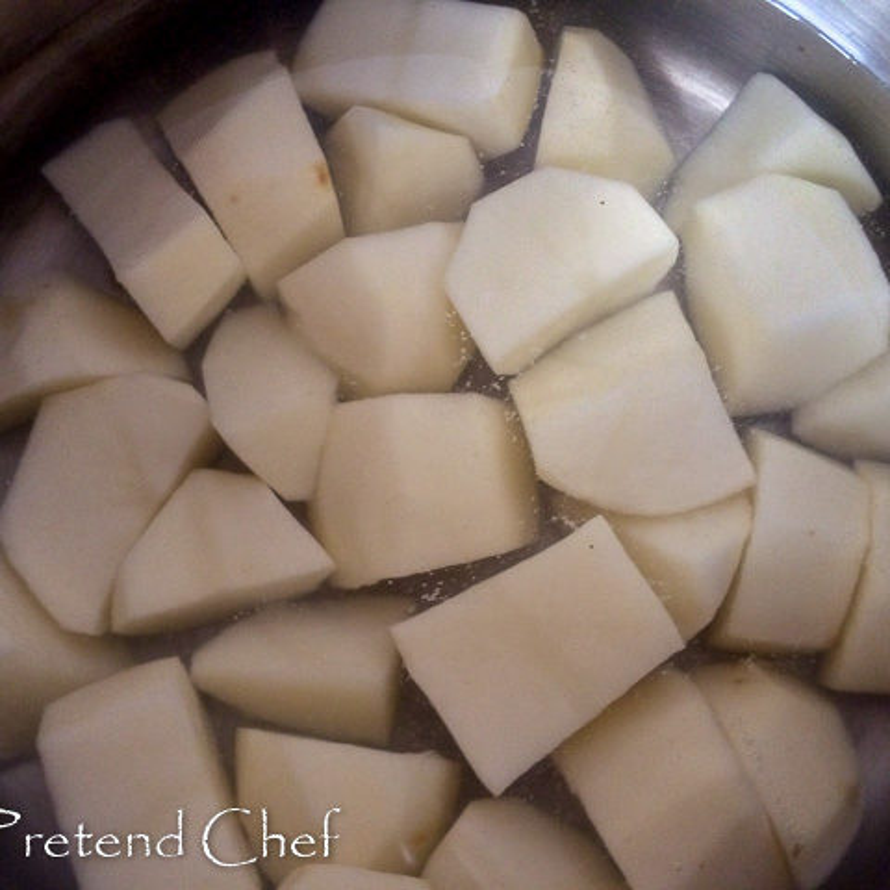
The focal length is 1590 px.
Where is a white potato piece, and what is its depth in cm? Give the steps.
Location: (538, 649)
Edge pixels: (438, 712), (642, 579)
Size in the image = √((642 − 438)² + (712 − 579)²) = 244 px
True size ≈ 4.0 cm
Distance from the camera = focal length × true size ÷ size in the image = 1590 × 4.0 ÷ 244 = 26.1 cm
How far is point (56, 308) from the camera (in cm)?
29.2
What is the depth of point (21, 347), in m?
0.29
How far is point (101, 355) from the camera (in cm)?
28.4
